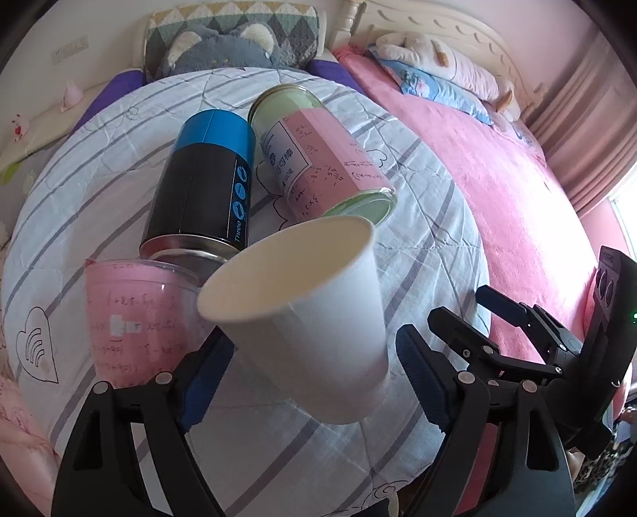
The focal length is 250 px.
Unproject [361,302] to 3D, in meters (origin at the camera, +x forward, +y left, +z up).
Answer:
(0.072, -0.015, -0.012)

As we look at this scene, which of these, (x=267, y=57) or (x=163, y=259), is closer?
(x=163, y=259)

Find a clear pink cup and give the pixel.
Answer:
[135, 318]

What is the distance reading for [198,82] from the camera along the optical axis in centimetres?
25.0

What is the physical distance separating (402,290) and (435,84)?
41.27 inches

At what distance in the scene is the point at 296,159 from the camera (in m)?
0.14

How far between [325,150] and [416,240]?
11.4cm

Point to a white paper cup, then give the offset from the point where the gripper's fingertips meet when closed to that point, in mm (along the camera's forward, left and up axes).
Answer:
(315, 314), offset (-67, -1, 21)

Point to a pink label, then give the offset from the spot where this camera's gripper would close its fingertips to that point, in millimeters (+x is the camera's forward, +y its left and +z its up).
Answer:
(323, 159), offset (4, -6, 94)

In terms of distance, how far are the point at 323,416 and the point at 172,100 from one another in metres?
0.36

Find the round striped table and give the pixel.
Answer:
[430,247]

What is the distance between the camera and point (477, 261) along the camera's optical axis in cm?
21.0

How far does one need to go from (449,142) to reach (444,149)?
74 mm

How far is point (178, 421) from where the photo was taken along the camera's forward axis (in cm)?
5.3

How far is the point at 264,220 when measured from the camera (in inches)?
7.00

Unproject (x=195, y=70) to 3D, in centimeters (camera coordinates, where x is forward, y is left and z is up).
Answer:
(53.0, 37.1, 60.4)

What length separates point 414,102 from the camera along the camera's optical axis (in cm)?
67.5

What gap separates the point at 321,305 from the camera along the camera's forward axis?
63 millimetres

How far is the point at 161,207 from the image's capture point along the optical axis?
0.349 feet

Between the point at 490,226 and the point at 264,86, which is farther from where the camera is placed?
the point at 490,226

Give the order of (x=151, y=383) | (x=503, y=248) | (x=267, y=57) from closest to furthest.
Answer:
1. (x=151, y=383)
2. (x=503, y=248)
3. (x=267, y=57)
